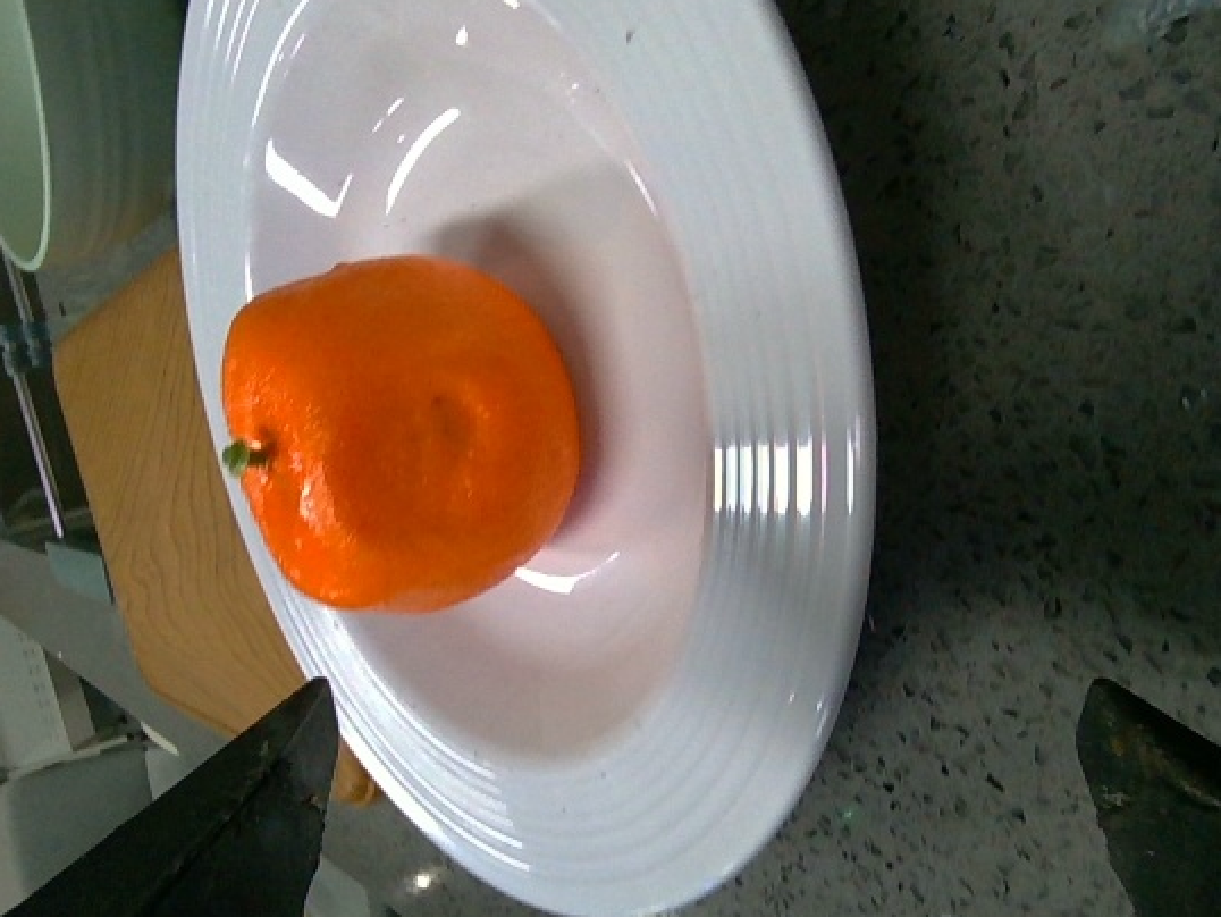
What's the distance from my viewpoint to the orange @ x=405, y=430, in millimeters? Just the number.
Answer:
157
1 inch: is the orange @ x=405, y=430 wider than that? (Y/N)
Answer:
Y
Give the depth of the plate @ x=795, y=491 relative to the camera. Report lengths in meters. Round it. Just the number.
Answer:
0.12
